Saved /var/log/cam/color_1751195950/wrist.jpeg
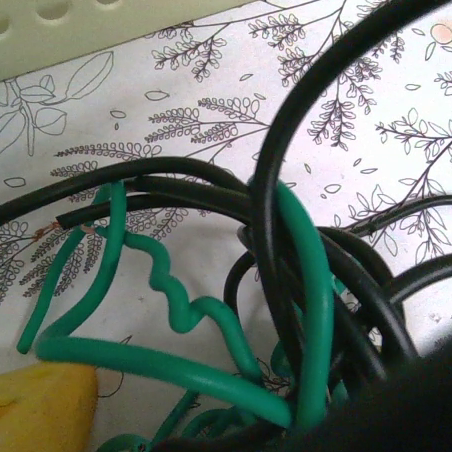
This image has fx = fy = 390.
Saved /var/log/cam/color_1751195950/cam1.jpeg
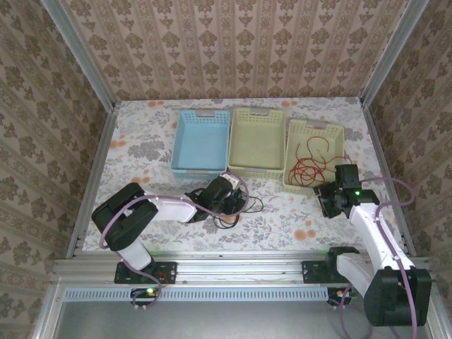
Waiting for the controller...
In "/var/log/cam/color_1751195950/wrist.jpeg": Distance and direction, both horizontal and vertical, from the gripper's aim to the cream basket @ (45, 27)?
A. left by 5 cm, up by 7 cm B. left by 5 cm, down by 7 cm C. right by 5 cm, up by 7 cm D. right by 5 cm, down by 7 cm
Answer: A.
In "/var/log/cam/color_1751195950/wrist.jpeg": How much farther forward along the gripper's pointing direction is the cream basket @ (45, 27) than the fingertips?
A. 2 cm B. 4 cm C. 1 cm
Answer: B.
